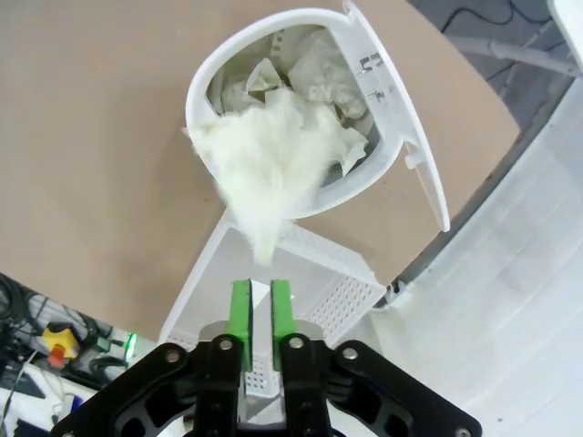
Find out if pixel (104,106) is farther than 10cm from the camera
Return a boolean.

true

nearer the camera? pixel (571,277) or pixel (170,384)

pixel (170,384)

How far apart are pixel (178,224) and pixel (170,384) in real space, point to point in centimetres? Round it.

31

